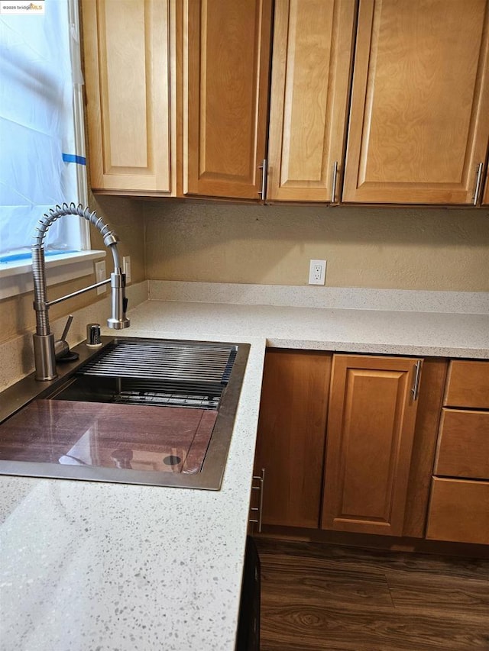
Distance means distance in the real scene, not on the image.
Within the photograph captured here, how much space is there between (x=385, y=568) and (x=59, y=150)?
1.88 metres

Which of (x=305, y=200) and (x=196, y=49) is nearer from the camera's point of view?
(x=196, y=49)

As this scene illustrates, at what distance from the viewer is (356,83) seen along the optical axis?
1529mm

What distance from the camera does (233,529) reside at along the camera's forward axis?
0.59 metres

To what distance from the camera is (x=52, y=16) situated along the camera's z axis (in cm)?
128

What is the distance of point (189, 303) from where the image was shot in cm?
207

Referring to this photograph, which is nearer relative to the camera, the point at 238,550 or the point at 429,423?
the point at 238,550

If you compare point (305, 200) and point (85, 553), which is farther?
point (305, 200)

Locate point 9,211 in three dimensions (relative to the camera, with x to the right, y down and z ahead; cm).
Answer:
(-60, -29, 109)

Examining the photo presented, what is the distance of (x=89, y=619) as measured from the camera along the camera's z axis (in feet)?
1.48

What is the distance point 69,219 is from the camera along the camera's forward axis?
1.42m

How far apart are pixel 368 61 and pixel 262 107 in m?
0.40

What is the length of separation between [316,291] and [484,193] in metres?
0.78

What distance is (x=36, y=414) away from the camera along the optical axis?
0.92 m

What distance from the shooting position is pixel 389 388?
5.01 feet

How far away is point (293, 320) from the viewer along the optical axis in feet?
5.84

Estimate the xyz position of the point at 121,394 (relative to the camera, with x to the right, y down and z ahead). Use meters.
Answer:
(-0.35, 0.20, 1.23)

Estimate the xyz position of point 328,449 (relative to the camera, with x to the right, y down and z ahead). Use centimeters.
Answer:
(32, 47, 160)

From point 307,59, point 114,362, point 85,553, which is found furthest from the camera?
point 307,59

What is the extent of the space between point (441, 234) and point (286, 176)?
82 cm

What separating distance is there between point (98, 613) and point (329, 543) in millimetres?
1511

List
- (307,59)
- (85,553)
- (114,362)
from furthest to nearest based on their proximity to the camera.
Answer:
(307,59)
(114,362)
(85,553)

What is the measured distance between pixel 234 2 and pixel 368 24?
0.47m
